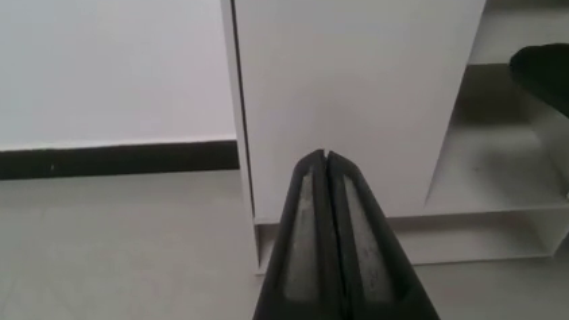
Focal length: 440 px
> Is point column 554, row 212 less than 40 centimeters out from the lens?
Nope
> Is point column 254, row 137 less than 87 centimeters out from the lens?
Yep
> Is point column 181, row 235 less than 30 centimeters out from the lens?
Nope
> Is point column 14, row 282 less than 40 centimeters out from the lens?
Nope
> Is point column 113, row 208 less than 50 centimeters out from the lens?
Nope
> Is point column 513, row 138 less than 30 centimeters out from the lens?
Nope
